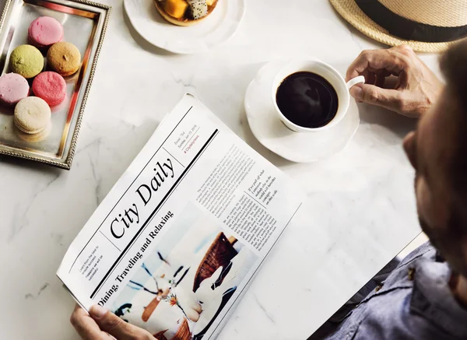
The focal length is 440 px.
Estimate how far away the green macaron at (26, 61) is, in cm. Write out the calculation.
Opposite edges: (9, 61), (44, 61)
Physical size ≈ 5.0 cm
Apparent size = 44 - 9 = 35 px
Depth = focal length × physical size / apparent size = 440 × 5.0 / 35 = 62.9 cm
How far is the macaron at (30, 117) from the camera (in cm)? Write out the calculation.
Opposite edges: (32, 96), (32, 134)
Physical size ≈ 5.3 cm
Apparent size = 134 - 96 = 38 px
Depth = focal length × physical size / apparent size = 440 × 5.3 / 38 = 61.4 cm
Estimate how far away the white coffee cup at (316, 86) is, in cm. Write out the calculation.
Opposite edges: (272, 83), (363, 82)
Physical size ≈ 13.4 cm
Apparent size = √((363 - 272)² + (83 - 82)²) = 91 px
Depth = focal length × physical size / apparent size = 440 × 13.4 / 91 = 64.8 cm
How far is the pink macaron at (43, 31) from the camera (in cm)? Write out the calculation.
Opposite edges: (28, 31), (63, 31)
Physical size ≈ 5.2 cm
Apparent size = 63 - 28 = 35 px
Depth = focal length × physical size / apparent size = 440 × 5.2 / 35 = 65.4 cm
